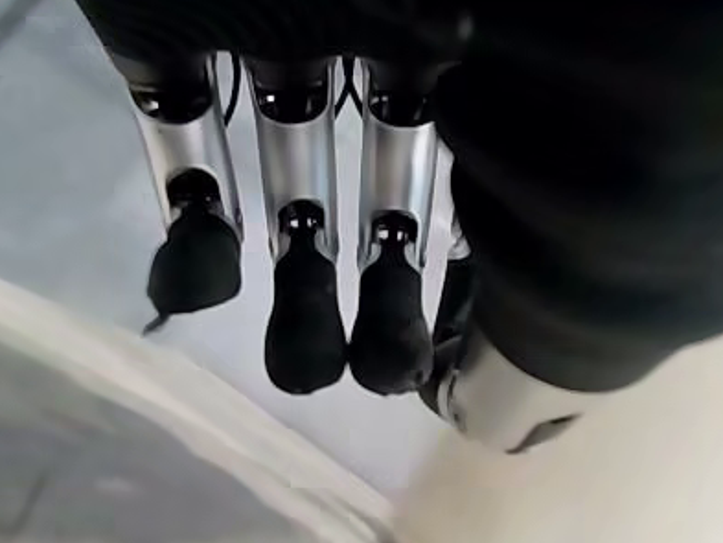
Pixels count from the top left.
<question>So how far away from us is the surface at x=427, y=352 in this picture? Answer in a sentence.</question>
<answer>I'd estimate 12.4 centimeters.</answer>
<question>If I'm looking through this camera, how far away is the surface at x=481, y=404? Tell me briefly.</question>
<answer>About 10.5 centimeters from the camera.</answer>
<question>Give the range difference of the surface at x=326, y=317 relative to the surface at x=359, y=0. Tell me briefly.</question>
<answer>Estimated 6.4 centimeters.</answer>
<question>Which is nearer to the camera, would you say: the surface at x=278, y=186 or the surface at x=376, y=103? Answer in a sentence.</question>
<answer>The surface at x=376, y=103 is closer to the camera.</answer>
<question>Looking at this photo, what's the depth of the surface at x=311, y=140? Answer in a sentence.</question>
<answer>Its depth is about 14.5 centimeters.</answer>
